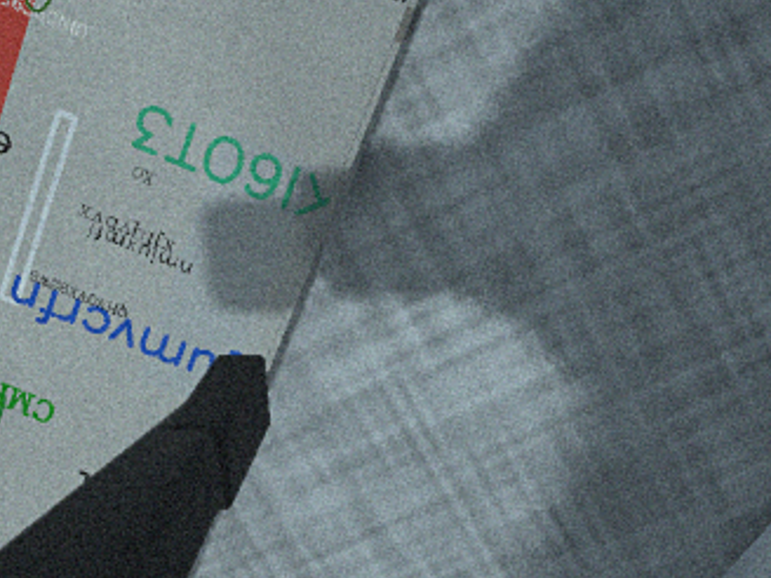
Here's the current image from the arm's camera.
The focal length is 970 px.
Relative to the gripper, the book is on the left.
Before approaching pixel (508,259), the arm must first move 7 millimeters left and 0 millimeters up.
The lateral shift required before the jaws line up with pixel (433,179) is 19 millimeters left.
